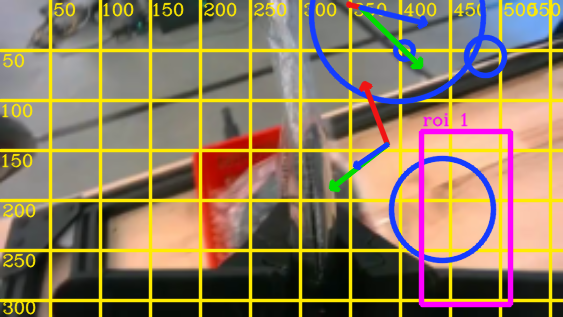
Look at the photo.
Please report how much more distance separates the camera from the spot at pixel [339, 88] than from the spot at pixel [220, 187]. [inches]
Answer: around 58.5 in
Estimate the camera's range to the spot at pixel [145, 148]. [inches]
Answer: around 62.6 in
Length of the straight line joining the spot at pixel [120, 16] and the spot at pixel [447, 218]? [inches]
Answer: around 126.6 in
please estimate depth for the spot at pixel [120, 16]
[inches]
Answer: around 103.3 in
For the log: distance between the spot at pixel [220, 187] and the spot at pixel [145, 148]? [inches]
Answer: around 59.3 in
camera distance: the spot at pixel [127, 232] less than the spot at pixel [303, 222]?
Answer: no
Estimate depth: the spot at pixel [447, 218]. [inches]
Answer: around 10.0 in
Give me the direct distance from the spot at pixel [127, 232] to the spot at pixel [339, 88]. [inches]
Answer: around 64.8 in
